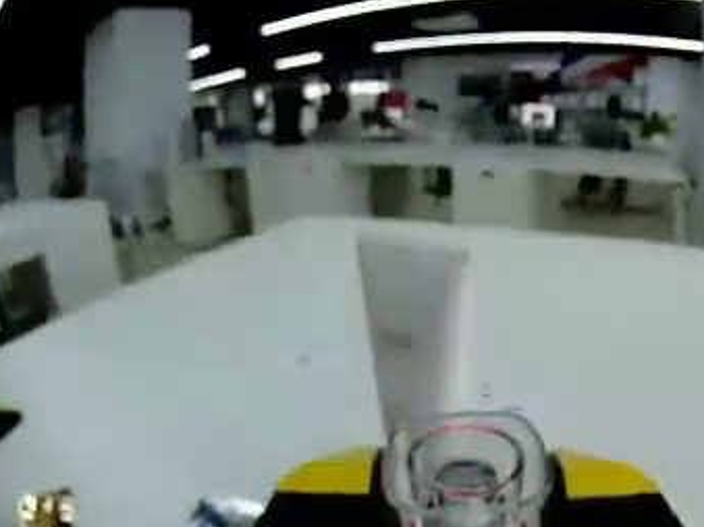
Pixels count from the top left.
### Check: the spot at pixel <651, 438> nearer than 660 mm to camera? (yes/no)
Yes.

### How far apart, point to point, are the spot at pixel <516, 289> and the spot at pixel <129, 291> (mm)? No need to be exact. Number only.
684

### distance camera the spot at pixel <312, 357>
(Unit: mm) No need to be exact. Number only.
502

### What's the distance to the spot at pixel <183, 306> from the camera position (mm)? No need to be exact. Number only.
675

